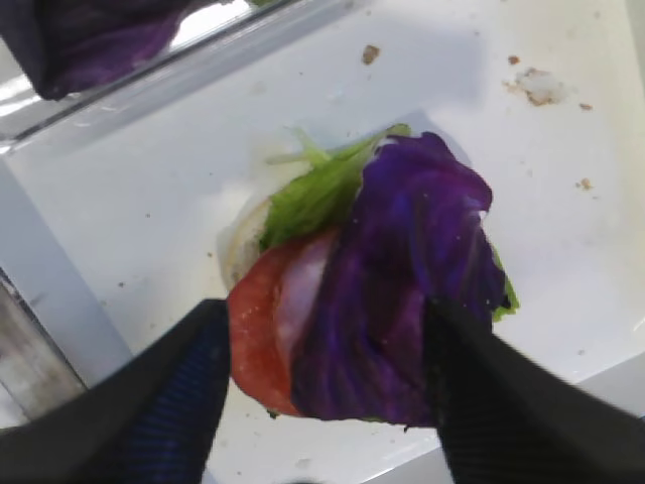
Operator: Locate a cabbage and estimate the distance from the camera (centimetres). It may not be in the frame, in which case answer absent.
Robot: (413, 262), 14.6 centimeters
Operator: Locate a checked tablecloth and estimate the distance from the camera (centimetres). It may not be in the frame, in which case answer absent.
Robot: absent
